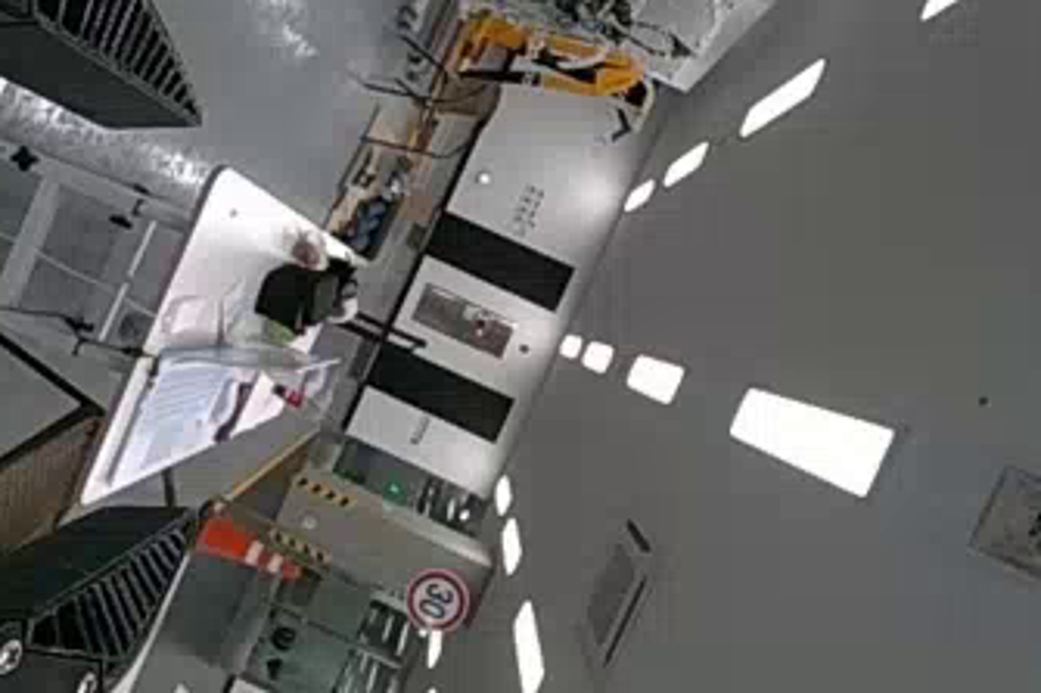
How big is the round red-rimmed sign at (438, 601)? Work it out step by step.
Physical span ≈ 42.9 cm
Edge pixels: (438, 570), (438, 629)
Span in pixels = 629 − 570 = 59 px
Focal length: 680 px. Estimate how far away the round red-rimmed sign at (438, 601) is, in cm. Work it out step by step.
Depth = focal length × physical span ÷ span in pixels = 680 × 42.9 ÷ 59 = 494.4 cm
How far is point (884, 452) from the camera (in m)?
2.391
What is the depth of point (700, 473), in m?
3.728
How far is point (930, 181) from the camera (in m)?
2.850
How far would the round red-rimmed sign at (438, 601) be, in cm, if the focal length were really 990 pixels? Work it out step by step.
Depth = focal length × physical span ÷ span in pixels = 990 × 42.9 ÷ 59 = 719.8 cm
